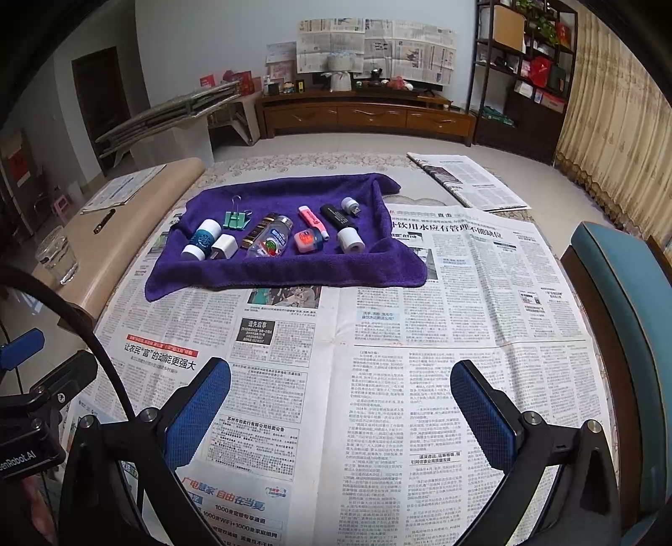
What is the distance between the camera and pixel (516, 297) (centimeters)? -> Approximately 29.3cm.
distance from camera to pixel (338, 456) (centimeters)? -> Roughly 19.4cm from the viewpoint.
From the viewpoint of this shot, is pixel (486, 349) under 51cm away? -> Yes
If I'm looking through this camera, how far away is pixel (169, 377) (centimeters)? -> The camera is 23.6cm from pixel (169, 377).
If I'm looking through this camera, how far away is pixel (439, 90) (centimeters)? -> Depth: 161.3cm.
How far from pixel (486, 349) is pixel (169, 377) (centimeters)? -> 36.3cm or so.
